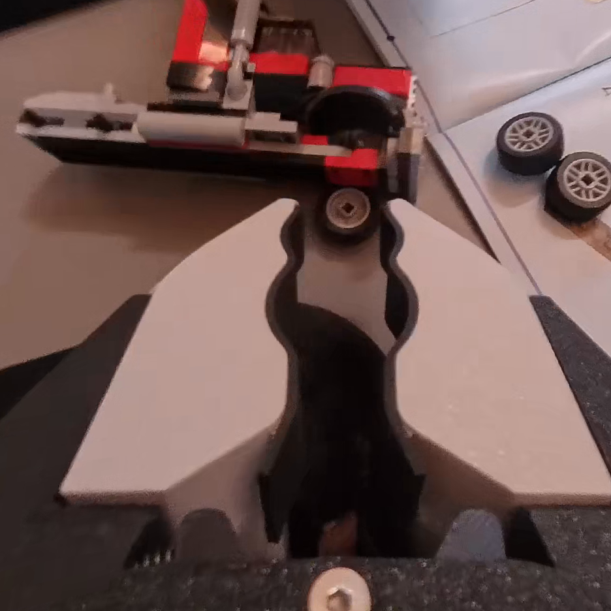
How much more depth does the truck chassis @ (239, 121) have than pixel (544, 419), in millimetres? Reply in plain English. The gap is 79 mm.
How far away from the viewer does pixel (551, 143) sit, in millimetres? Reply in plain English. Estimated at 153 mm.
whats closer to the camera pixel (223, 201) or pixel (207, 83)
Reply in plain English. Pixel (207, 83) is closer to the camera.
